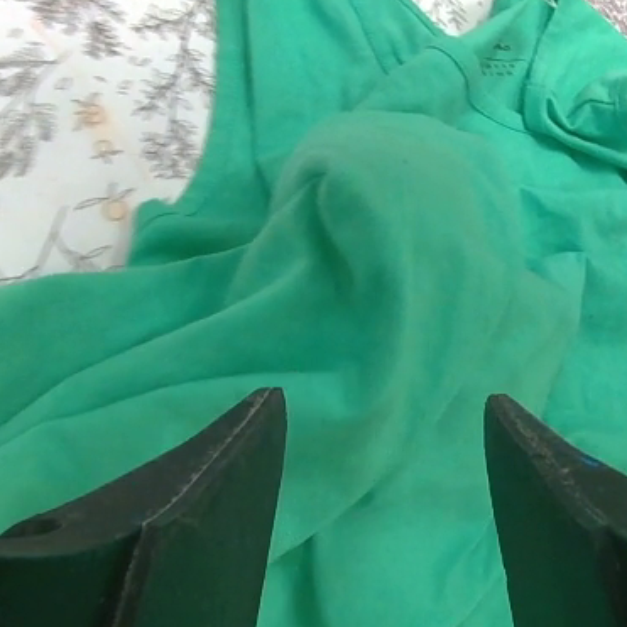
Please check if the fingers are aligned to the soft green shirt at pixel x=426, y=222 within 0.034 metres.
Yes
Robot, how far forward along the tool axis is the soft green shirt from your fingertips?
0.049 metres
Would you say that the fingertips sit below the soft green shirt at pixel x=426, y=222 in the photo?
Yes
